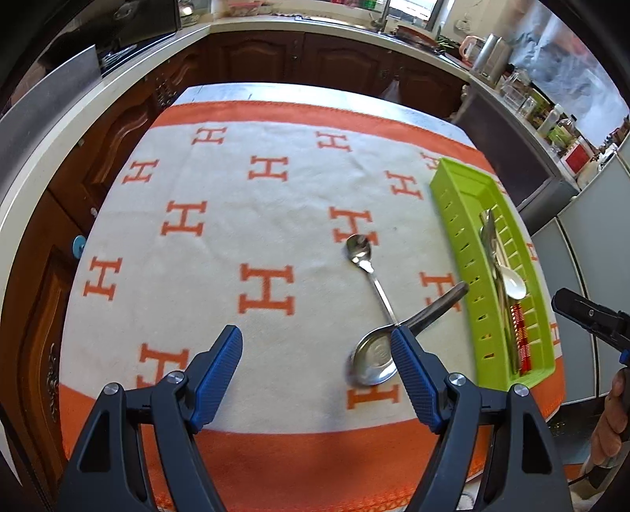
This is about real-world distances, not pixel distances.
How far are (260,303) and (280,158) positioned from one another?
17.9 centimetres

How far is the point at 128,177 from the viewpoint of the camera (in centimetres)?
22.9

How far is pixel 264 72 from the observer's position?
0.691 metres

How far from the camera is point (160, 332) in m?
0.165

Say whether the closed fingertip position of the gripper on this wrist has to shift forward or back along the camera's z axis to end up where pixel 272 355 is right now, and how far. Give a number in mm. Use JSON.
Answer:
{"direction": "forward", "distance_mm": 45}

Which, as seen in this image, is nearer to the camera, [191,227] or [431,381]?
[431,381]

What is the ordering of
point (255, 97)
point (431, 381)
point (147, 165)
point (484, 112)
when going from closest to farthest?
point (431, 381) < point (147, 165) < point (255, 97) < point (484, 112)

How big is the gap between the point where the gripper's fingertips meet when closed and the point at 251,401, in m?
0.084

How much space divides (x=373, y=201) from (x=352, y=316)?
0.451 feet

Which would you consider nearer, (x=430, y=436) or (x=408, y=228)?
(x=430, y=436)

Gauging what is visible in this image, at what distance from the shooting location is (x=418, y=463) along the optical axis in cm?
14.6

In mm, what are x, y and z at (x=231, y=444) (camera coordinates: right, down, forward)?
(-61, 131, 138)

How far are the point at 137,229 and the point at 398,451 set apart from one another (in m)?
0.323

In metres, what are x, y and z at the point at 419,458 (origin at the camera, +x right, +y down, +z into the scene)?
(0.093, 0.167, 0.148)

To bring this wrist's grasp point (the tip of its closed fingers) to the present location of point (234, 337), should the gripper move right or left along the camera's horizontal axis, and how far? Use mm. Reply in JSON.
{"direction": "left", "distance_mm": 36}

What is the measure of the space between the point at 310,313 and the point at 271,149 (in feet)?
0.691

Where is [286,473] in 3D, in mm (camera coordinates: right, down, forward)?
(-20, 156, 133)

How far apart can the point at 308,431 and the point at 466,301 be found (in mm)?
204

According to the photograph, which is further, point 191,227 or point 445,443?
point 191,227

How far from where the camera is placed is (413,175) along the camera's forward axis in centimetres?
30.3

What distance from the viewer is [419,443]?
0.509ft

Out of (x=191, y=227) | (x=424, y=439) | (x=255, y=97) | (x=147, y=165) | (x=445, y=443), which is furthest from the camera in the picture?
(x=255, y=97)

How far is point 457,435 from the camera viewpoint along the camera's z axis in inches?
1.83

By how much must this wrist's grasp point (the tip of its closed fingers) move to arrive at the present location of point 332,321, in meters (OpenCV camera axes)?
(0.016, 0.009, 0.065)

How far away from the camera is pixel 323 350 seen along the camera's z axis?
0.603 feet

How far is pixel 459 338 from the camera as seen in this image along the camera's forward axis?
0.205 m

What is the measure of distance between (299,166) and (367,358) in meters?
0.221
